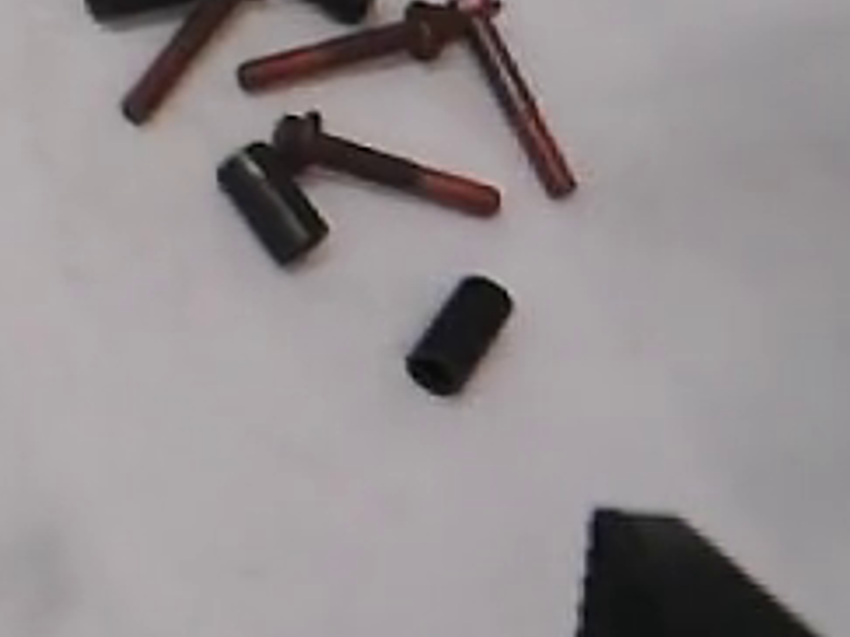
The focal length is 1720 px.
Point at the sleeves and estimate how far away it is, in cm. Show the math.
Position in the image: (459, 334)
Edges: (424, 389), (496, 282)
Size in the image = √((496 − 424)² + (389 − 282)²) = 129 px
True size ≈ 3.7 cm
Depth = focal length × true size / size in the image = 1720 × 3.7 / 129 = 49.3 cm
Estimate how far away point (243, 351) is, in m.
0.47
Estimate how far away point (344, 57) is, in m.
0.52
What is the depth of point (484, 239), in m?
0.51
